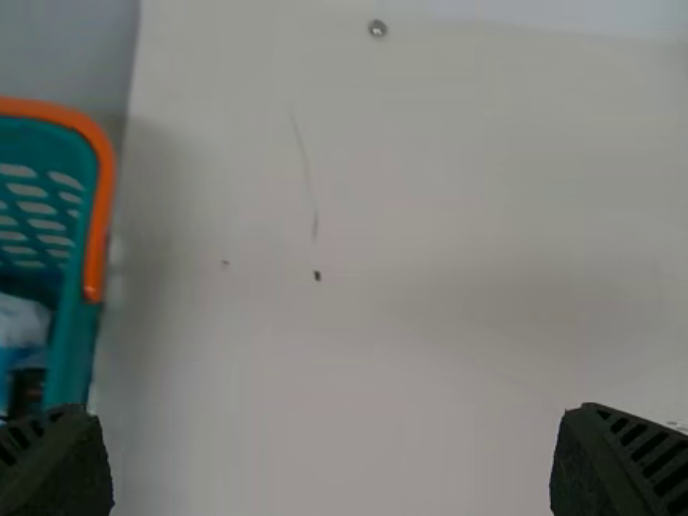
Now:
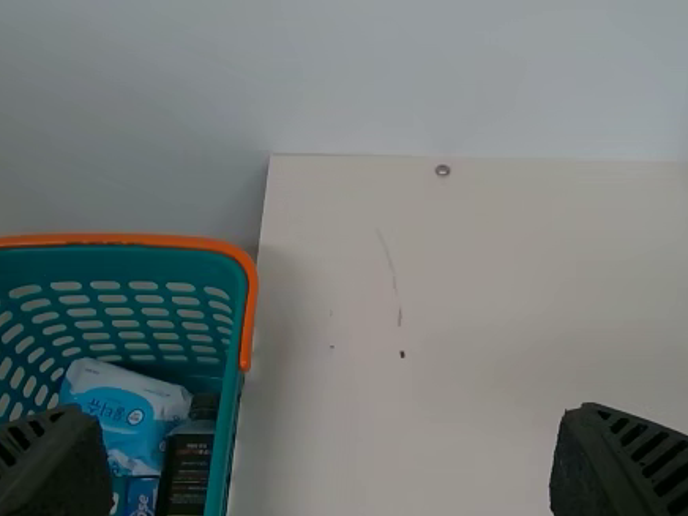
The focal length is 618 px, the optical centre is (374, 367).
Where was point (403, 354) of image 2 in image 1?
[317, 276]
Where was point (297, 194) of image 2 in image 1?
[182, 49]
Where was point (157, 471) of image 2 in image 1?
[3, 411]
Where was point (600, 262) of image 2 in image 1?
[567, 165]
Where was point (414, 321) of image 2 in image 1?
[333, 230]
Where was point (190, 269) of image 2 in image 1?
[22, 145]
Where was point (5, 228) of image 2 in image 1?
out of view
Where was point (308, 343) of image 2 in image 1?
[193, 255]
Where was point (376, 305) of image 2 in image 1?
[284, 207]
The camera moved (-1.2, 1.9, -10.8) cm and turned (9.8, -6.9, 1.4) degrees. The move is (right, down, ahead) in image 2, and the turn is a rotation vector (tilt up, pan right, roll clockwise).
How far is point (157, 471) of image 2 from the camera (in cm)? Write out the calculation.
Match in image 1: (3, 411)
Lens distortion: small
Corrected for the turn = (3, 411) rotated by (-9.8, 6.9, -1.4) degrees = (92, 522)
Disparity in x = 92 - 157 = -65 px
Pixels from centre = 92 - 374 = -282 px
Depth = (focal length × move right - pixels from centre × move ahead) / disparity = (618 × (-1.2) - (-282) × (-10.8)) / (-65) = (-741.6 - 3045.6) / (-65) = -3787.2 / (-65) = 58.3 cm
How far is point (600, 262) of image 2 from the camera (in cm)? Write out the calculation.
Match in image 1: (567, 165)
Lens distortion: small
Corrected for the turn = (567, 165) rotated by (-9.8, 6.9, -1.4) degrees = (639, 265)
Disparity in x = 639 - 600 = 39 px
Pixels from centre = 639 - 374 = 265 px
Depth = (focal length × move right - pixels from centre × move ahead) / disparity = (618 × (-1.2) - 265 × (-10.8)) / 39 = (-741.6 - (-2862)) / 39 = 2120.4 / 39 = 54.4 cm
